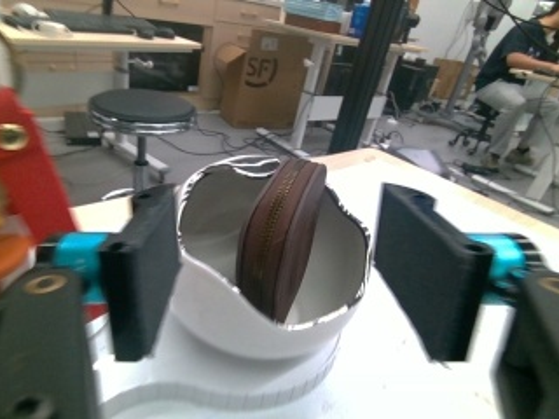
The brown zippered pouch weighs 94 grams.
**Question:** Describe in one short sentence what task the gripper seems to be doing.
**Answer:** The gripper seems to be picking up a brown zippered pouch from a white container or placing it there.

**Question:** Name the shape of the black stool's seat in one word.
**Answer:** Round

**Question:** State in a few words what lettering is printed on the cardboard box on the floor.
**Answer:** The letters SF

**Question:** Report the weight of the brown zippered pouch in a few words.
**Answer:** 94 grams

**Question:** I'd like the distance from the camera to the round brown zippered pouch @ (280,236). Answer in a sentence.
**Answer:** In this image, the depth of the round brown zippered pouch @ (280,236) is roughly 0.194 meters.

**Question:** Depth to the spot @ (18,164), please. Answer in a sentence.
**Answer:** The distance between the lens and the spot @ (18,164) is 0.111 meters.

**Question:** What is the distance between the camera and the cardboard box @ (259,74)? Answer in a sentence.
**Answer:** In this image, the depth of the cardboard box @ (259,74) is roughly 2.507 meters.

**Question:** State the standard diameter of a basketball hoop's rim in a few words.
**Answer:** 18 inches (about 46 cm)

